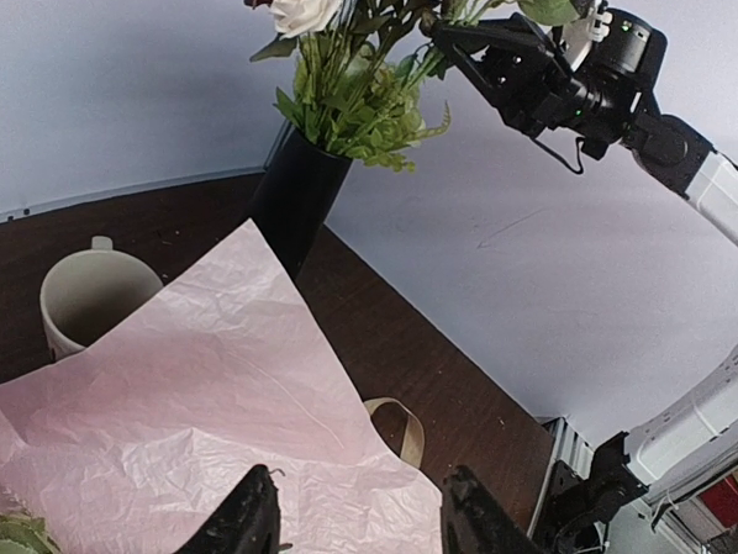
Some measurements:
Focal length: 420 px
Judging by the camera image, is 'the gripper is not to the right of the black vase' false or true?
false
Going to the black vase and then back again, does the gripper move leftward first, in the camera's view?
yes
